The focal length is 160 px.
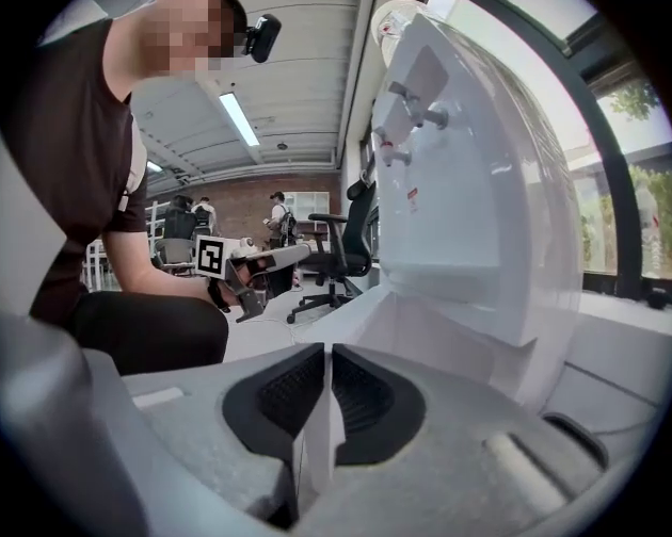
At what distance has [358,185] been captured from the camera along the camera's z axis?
1223mm

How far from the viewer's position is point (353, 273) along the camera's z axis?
112.6cm

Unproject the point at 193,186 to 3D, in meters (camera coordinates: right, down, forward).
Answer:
(-3.931, -2.252, 3.267)

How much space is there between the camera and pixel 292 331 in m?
0.962

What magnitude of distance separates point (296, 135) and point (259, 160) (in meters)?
1.118

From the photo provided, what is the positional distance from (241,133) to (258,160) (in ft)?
4.010

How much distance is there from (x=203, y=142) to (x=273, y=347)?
398.9 centimetres

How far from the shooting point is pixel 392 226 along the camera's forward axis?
323 mm

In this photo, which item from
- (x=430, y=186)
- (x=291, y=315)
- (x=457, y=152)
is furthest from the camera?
(x=291, y=315)

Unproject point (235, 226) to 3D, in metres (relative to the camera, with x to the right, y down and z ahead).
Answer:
(-2.454, -1.024, 3.472)

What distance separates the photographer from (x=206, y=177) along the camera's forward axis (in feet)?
9.993

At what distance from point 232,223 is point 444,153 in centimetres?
436.1

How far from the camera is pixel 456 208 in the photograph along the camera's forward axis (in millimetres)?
163

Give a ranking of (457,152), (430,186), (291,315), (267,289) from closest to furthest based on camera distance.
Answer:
(457,152), (430,186), (267,289), (291,315)

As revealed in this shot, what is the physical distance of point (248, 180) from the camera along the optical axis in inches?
132.44

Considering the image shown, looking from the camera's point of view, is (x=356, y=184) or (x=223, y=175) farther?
(x=223, y=175)

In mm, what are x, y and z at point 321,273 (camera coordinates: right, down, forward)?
(-107, 36, 1192)

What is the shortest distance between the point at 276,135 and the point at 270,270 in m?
3.574

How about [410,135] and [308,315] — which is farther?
[308,315]

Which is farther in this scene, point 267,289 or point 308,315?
point 308,315

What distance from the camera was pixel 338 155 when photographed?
3007mm

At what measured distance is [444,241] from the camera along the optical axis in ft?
0.629

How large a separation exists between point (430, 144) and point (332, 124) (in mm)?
3171
